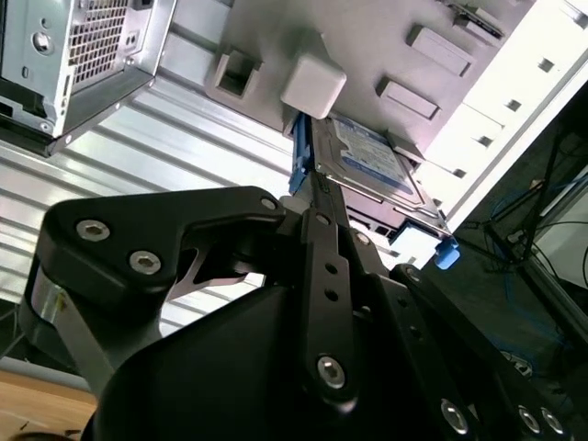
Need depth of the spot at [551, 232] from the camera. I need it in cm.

I'd say 123.9 centimetres.

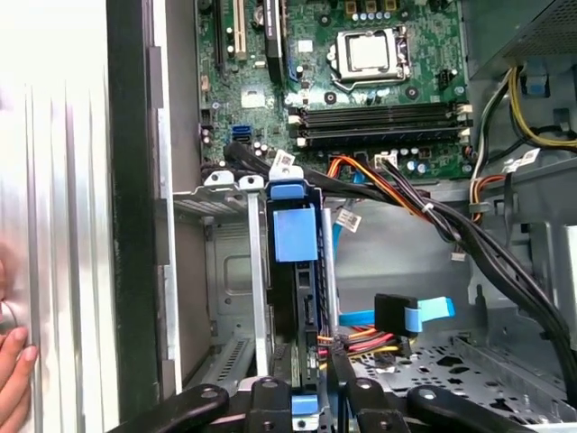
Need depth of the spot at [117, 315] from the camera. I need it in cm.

I'd say 16.2 centimetres.

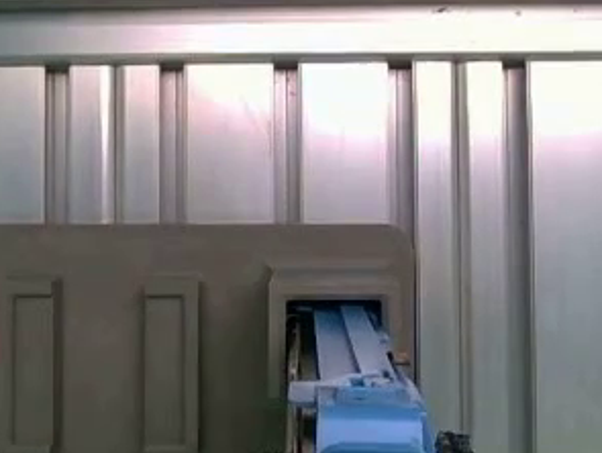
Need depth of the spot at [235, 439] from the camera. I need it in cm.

I'd say 27.4 centimetres.

